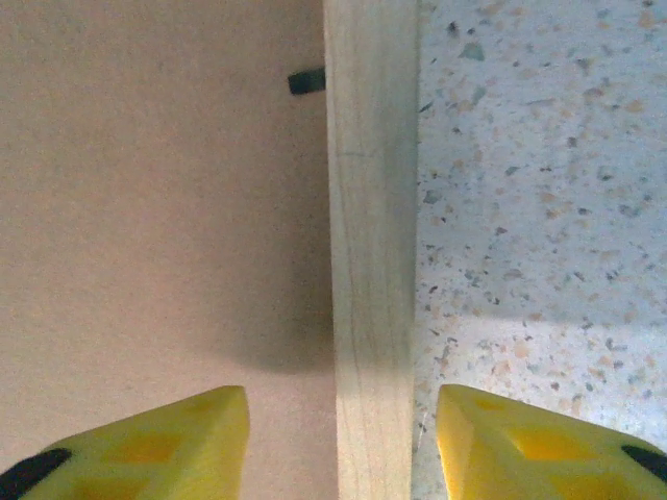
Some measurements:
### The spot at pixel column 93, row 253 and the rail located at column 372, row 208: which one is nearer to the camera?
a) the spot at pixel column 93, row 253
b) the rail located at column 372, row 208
b

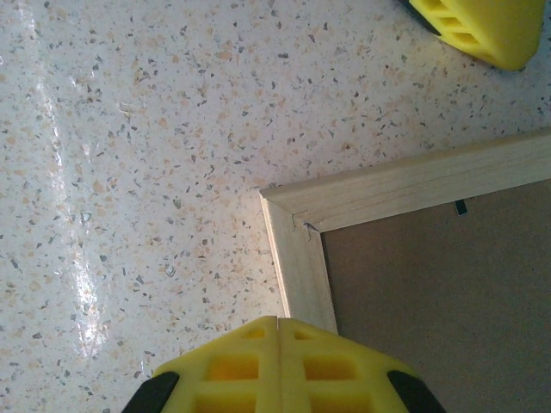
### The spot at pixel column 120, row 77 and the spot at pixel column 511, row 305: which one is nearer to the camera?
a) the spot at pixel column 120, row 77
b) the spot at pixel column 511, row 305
a

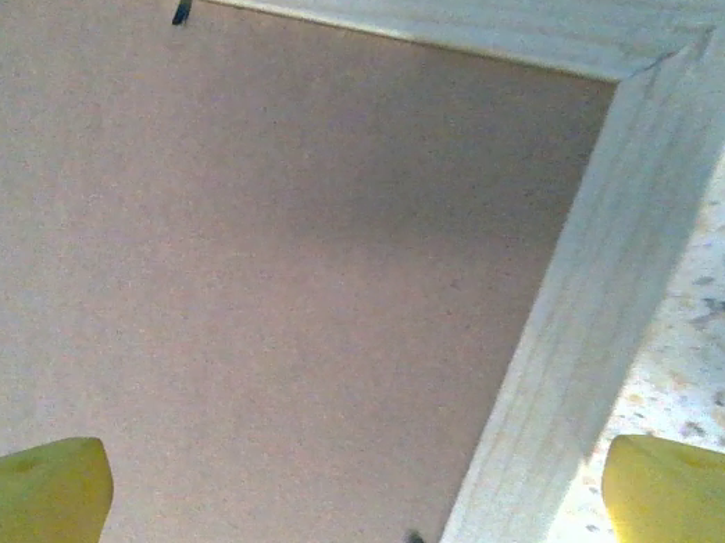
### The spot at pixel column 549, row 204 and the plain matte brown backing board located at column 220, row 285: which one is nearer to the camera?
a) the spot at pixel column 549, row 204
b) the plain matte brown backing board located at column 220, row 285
a

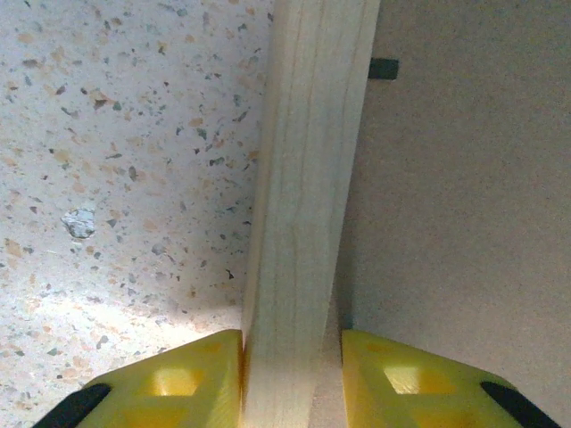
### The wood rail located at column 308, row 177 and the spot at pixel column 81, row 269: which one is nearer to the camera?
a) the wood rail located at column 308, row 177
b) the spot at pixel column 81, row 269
a

